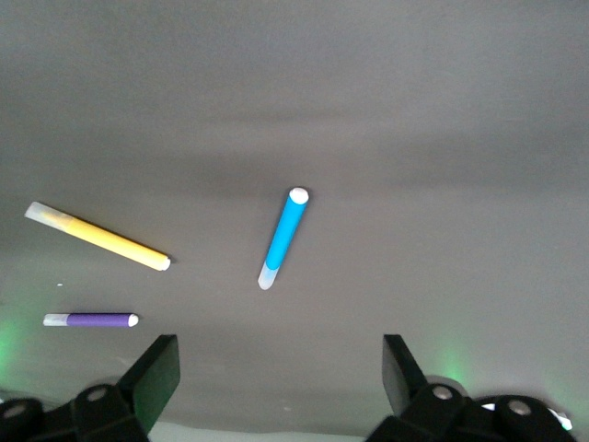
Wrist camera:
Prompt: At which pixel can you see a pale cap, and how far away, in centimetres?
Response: (x=268, y=277), 36.1 cm

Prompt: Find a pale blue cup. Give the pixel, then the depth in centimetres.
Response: not in the image

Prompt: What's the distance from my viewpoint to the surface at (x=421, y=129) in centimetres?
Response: ~24.2 cm

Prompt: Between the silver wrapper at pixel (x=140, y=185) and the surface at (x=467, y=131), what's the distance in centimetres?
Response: no silver wrapper in this image

